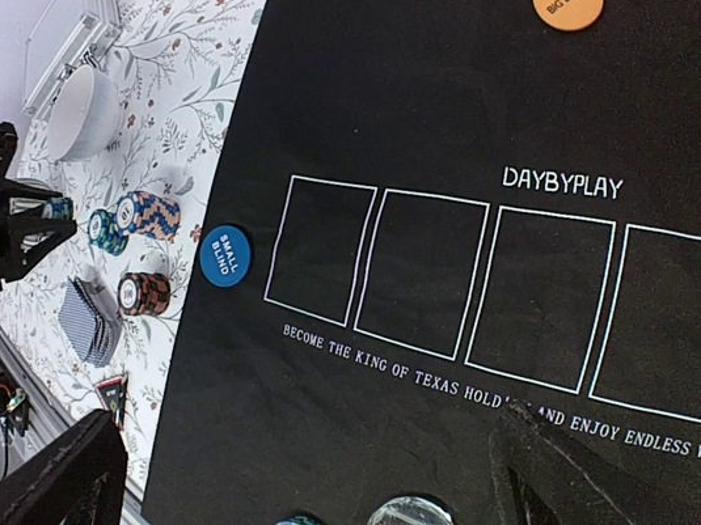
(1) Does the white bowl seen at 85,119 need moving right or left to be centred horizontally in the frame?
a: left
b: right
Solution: b
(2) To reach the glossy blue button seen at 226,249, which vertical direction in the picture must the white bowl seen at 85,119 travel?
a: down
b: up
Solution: a
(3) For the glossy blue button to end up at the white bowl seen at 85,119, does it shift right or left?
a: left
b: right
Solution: a
